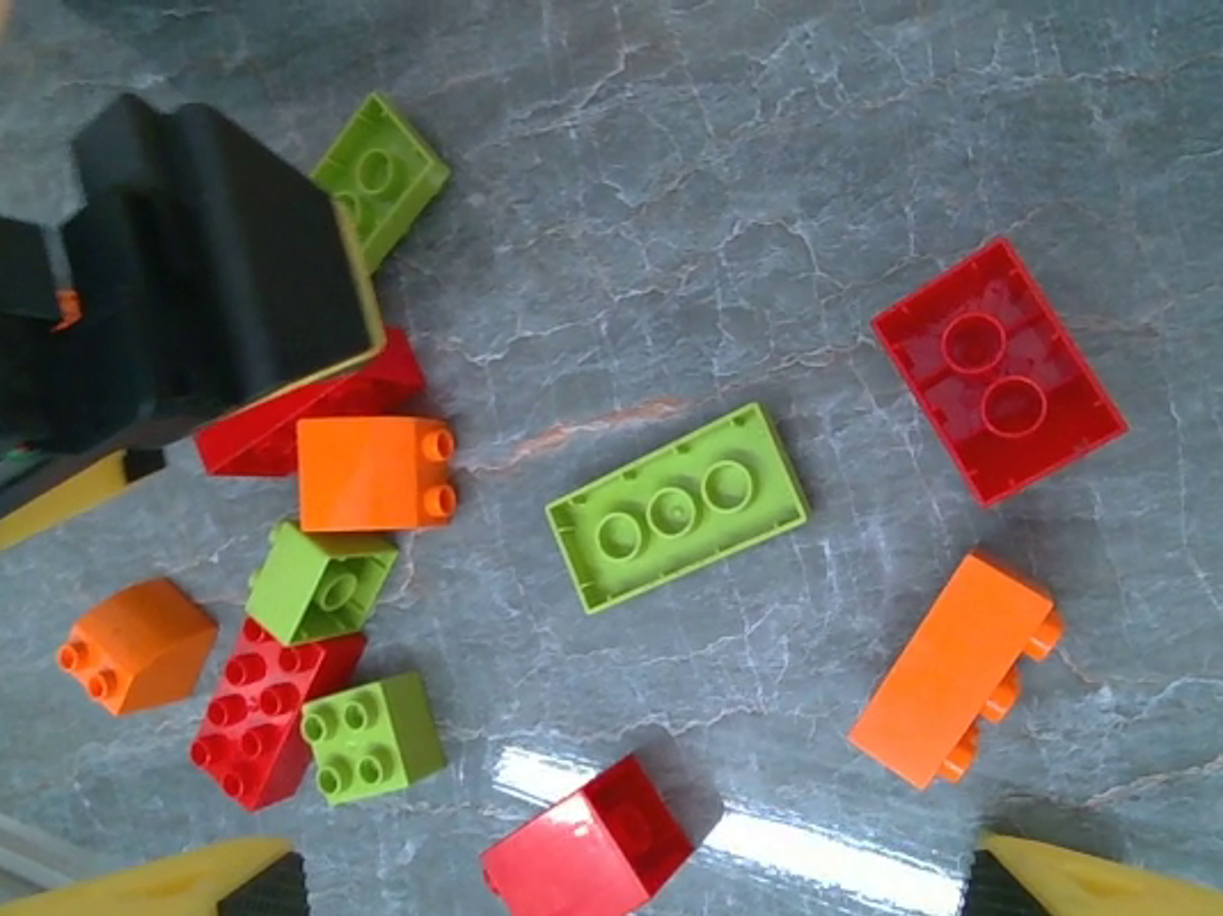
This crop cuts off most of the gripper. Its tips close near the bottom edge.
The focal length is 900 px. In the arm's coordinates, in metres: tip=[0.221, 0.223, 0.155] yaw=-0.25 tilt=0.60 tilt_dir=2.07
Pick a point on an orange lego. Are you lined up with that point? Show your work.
Orange lego: at (953, 676)
Where the gripper would land if lowered straight down: (873, 667)
Error right in the picture ≈ 0.022 m
Error up in the picture ≈ 0.004 m
Picture right, in the arm's axes = (cos(yaw), sin(yaw)) = (cos(-0.25), sin(-0.25)) = (0.969, -0.247)
Picture up, in the arm's axes = (-sin(yaw), cos(yaw)) = (0.247, 0.969)
Move = error right · picture right + error up · picture up = 0.022 · (0.969, -0.247) + 0.004 · (0.247, 0.969) = (0.022, -0.002) m
New position = tip + move = (0.221, 0.223) + (0.022, -0.002) = (0.243, 0.221) m
Length of the move = √(0.022² + (-0.002)²) = 0.022 m
Lined up (within 0.02 m)? 0.022 ≥ 0.02, so no
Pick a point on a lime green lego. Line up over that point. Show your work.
Lime green lego: at (704, 498)
Where the gripper would land if lowered straight down: (873, 667)
Error right in the picture ≈ -0.039 m
Error up in the picture ≈ 0.042 m
Picture right, in the arm's axes = (cos(yaw), sin(yaw)) = (cos(-0.25), sin(-0.25)) = (0.969, -0.247)
Picture up, in the arm's axes = (-sin(yaw), cos(yaw)) = (0.247, 0.969)
Move = error right · picture right + error up · picture up = -0.039 · (0.969, -0.247) + 0.042 · (0.247, 0.969) = (-0.027, 0.050) m
New position = tip + move = (0.221, 0.223) + (-0.027, 0.050) = (0.194, 0.273) m
Length of the move = √((-0.027)² + 0.050²) = 0.057 m
Lined up already (within 0.02 m)? 0.057 ≥ 0.02, so no
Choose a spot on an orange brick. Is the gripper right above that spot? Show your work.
Orange brick: at (374, 470)
Where the gripper would land if lowered straight down: (873, 667)
Error right in the picture ≈ -0.130 m
Error up in the picture ≈ 0.050 m
Picture right, in the arm's axes = (cos(yaw), sin(yaw)) = (cos(-0.25), sin(-0.25)) = (0.969, -0.247)
Picture up, in the arm's axes = (-sin(yaw), cos(yaw)) = (0.247, 0.969)
Move = error right · picture right + error up · picture up = -0.130 · (0.969, -0.247) + 0.050 · (0.247, 0.969) = (-0.114, 0.081) m
New position = tip + move = (0.221, 0.223) + (-0.114, 0.081) = (0.107, 0.304) m
Length of the move = √((-0.114)² + 0.081²) = 0.140 m
Lined up (within 0.02 m)? 0.140 ≥ 0.02, so no
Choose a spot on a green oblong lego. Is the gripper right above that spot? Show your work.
Green oblong lego: at (317, 582)
Where the gripper would land if lowered straight down: (873, 667)
Error right in the picture ≈ -0.146 m
Error up in the picture ≈ 0.019 m
Picture right, in the arm's axes = (cos(yaw), sin(yaw)) = (cos(-0.25), sin(-0.25)) = (0.969, -0.247)
Picture up, in the arm's axes = (-sin(yaw), cos(yaw)) = (0.247, 0.969)
Move = error right · picture right + error up · picture up = -0.146 · (0.969, -0.247) + 0.019 · (0.247, 0.969) = (-0.137, 0.054) m
New position = tip + move = (0.221, 0.223) + (-0.137, 0.054) = (0.084, 0.277) m
Length of the move = √((-0.137)² + 0.054²) = 0.147 m
Lined up (within 0.02 m)? 0.147 ≥ 0.02, so no
